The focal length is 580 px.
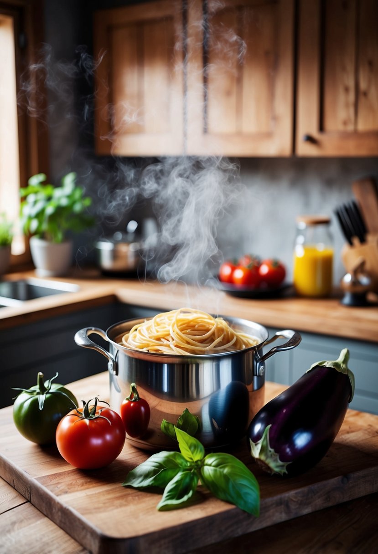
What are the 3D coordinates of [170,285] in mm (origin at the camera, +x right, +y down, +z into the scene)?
(-90, 43, 2797)

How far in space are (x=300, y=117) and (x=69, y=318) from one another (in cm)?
127

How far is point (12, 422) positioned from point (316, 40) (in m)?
1.80

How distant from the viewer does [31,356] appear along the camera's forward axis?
2367 mm

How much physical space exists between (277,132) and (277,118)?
0.06m

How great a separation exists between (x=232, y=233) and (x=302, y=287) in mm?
663

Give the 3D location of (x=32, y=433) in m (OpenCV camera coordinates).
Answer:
(-0.30, 0.30, 1.10)

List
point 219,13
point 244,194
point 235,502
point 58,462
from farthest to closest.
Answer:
point 244,194
point 219,13
point 58,462
point 235,502

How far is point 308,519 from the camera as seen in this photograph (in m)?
0.97

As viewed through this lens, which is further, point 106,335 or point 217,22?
point 217,22

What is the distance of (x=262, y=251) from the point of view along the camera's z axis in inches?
118

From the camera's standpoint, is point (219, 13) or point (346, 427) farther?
point (219, 13)

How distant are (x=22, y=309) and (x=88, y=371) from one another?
1.61ft

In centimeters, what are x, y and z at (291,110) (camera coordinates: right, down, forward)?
(41, -68, 237)

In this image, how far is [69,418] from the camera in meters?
1.02

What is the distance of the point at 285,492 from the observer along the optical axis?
95 cm

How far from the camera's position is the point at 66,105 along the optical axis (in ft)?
10.4

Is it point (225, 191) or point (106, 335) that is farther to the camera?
point (225, 191)

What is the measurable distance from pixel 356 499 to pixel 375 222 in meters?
1.67

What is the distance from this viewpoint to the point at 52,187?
2.96 metres

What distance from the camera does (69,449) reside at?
997 millimetres

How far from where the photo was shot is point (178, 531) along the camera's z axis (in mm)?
855

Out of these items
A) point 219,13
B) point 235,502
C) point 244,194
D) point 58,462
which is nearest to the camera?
point 235,502
